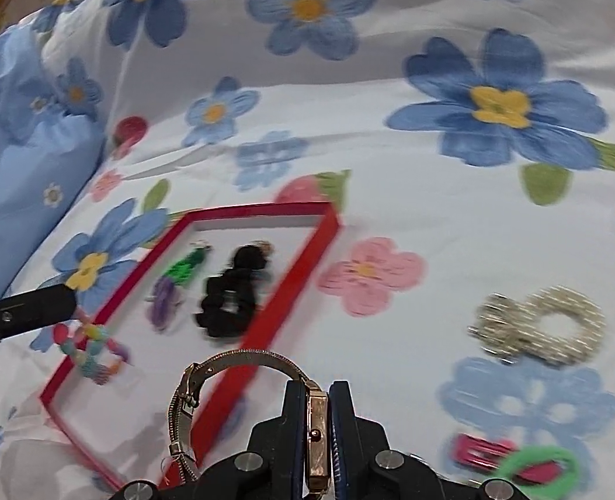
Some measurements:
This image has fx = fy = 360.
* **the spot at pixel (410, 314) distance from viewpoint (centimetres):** 23
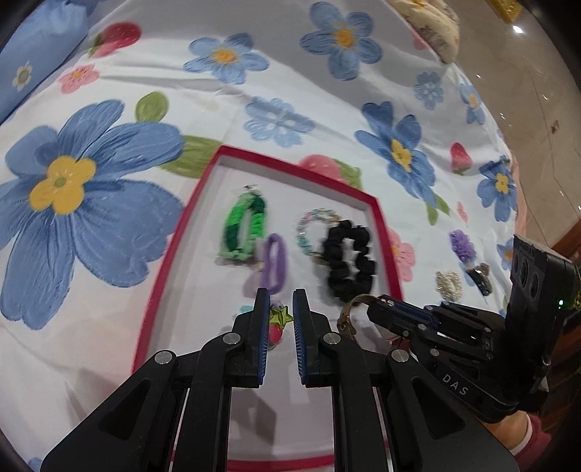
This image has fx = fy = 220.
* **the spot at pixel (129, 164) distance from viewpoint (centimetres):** 18
